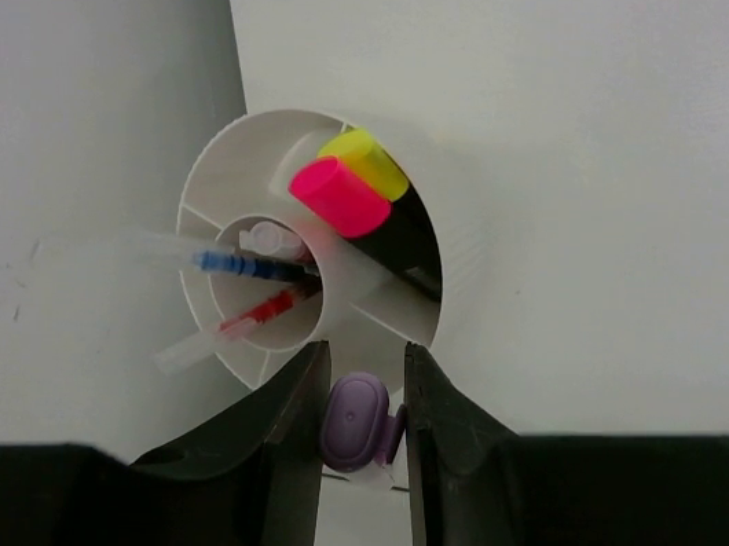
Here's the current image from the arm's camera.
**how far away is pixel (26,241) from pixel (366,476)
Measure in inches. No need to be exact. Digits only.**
12

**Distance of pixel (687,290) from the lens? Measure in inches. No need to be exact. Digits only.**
10

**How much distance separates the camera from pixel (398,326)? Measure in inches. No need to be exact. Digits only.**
10

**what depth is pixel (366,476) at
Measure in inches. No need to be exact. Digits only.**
5

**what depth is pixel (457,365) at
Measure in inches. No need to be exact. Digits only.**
13

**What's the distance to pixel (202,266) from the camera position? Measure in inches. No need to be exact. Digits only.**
9

